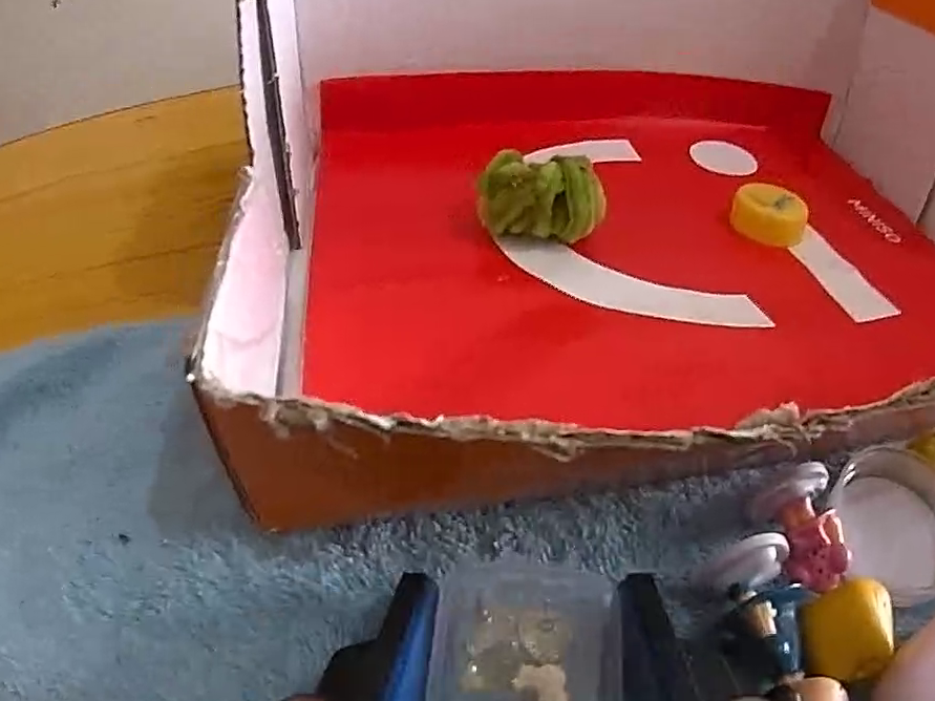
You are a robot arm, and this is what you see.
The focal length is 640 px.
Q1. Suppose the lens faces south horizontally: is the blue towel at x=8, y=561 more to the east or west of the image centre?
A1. East.

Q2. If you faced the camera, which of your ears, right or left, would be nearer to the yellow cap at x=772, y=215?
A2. Left.

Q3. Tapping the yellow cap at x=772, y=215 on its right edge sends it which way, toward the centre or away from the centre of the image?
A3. Toward the centre.

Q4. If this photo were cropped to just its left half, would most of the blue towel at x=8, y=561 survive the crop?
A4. Yes.

